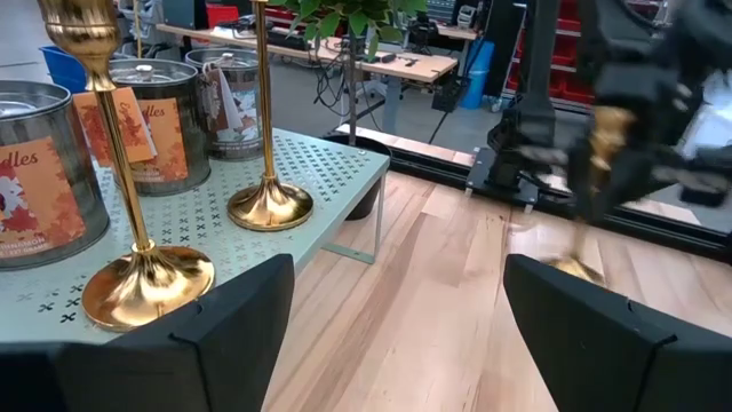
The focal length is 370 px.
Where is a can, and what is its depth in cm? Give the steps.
Location: (54, 218)
Opposite edges: (54, 85), (54, 261)
Span in the image = 261 - 85 = 176 px
Physical span ≈ 10.8 cm
Distance from the camera = focal length * physical span / span in the image = 370 * 10.8 / 176 = 22.7 cm
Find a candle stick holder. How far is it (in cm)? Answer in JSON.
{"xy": [156, 278], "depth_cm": 20.0}
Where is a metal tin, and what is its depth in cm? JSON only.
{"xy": [235, 143], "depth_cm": 35.5}
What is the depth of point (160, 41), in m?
2.43
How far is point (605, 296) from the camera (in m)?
0.08
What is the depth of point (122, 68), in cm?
28.0
